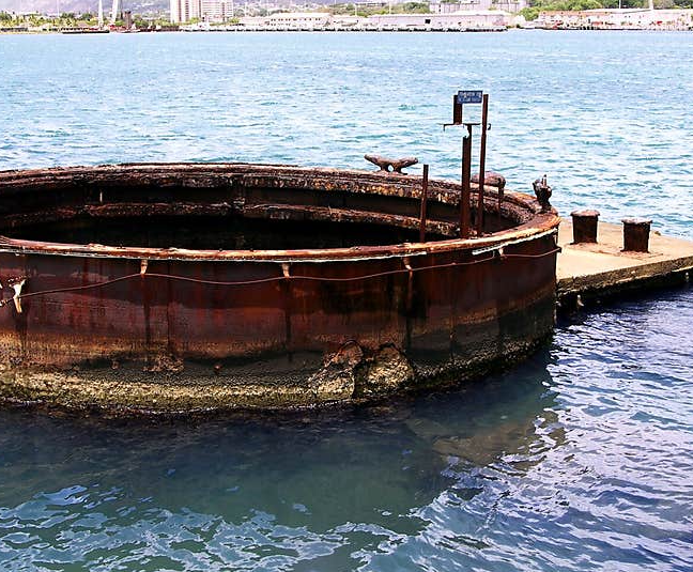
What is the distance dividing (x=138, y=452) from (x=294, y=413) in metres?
2.00

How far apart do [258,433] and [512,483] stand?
2.91m

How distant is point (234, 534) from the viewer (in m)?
10.5

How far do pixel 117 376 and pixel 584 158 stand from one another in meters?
33.1

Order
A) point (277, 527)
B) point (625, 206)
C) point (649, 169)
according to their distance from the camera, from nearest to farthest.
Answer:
point (277, 527), point (625, 206), point (649, 169)

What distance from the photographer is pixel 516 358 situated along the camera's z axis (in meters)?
15.1

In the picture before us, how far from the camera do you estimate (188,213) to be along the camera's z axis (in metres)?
18.8

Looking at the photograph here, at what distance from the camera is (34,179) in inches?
701

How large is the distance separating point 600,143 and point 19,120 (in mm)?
31328

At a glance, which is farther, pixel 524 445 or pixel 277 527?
pixel 524 445

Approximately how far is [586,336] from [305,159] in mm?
26771

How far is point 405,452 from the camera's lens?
12.3m

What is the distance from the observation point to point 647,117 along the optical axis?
61122 mm

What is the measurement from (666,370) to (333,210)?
20.1ft

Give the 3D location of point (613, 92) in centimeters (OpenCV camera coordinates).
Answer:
(1948, -1414, 8093)

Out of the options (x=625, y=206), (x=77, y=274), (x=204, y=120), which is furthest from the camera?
(x=204, y=120)

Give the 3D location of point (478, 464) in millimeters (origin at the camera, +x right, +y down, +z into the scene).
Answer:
(1471, 1991, 12180)

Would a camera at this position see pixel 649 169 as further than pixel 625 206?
Yes

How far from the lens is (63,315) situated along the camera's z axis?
12.7m

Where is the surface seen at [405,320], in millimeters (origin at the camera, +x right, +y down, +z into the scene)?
(727, 421, 13415)

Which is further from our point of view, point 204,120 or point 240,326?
point 204,120

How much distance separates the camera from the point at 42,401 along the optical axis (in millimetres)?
12931

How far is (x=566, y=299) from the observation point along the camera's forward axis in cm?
1789
